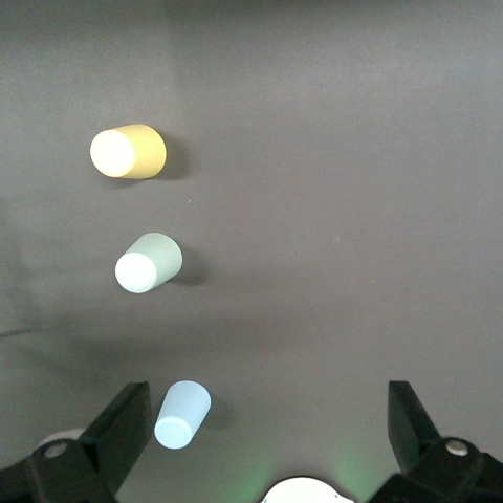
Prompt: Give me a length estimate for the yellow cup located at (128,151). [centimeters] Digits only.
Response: 10.3

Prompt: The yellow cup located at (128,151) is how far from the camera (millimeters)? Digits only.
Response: 493

